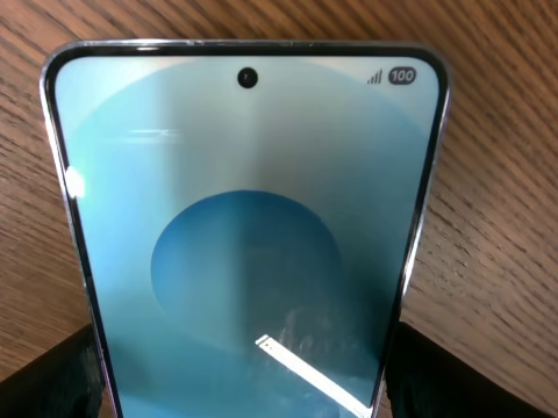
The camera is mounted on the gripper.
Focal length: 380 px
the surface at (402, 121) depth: 69 mm.
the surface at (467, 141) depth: 86 mm.
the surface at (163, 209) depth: 70 mm.
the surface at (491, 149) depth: 87 mm.
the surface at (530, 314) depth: 112 mm.
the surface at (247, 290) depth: 79 mm.
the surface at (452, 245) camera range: 97 mm.
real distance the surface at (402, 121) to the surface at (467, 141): 26 mm.
